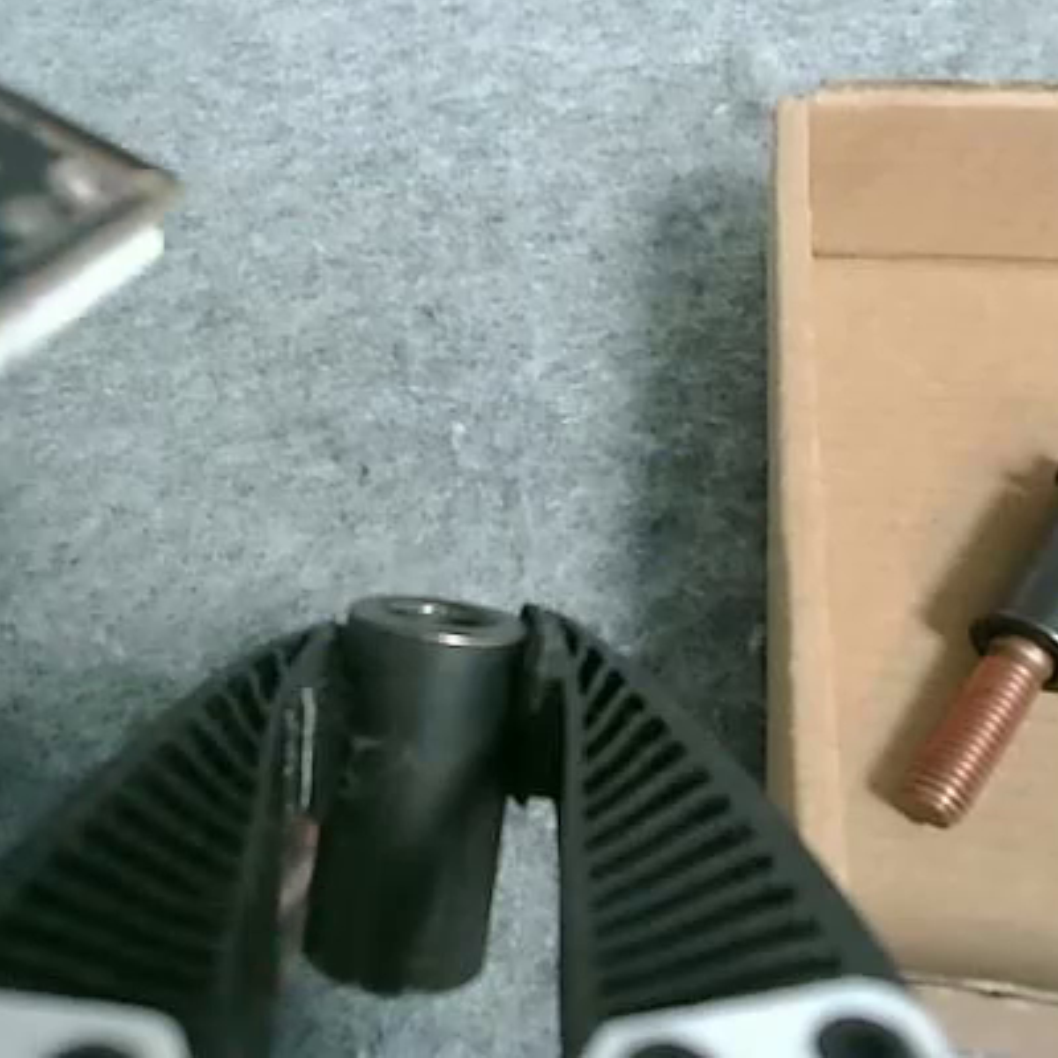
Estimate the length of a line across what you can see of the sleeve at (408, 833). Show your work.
Real size ≈ 3.9 cm
Edges: (390, 992), (435, 598)
Size in the image = √((435 - 390)² + (992 - 598)²) = 397 px
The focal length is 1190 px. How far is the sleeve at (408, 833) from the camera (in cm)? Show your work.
Distance = focal length · real size / size in the image = 1190 · 3.9 / 397 = 11.7 cm
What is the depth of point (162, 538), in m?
0.217
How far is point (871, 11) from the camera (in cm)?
29.8
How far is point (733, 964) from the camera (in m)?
0.080
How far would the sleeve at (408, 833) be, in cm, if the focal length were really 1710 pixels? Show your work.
Distance = focal length · real size / size in the image = 1710 · 3.9 / 397 = 16.8 cm
